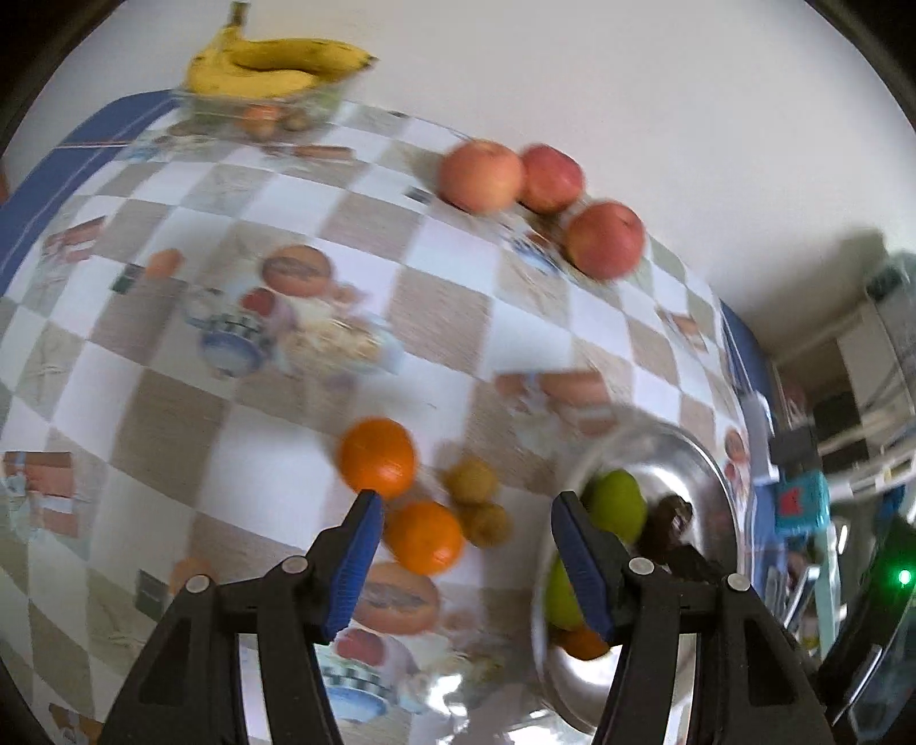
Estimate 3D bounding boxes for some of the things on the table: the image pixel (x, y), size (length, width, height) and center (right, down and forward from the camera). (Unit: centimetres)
small brown round fruit: [472, 481], [2.5, 2.3, 1.9], [0.5, 5.9, 18.0] cm

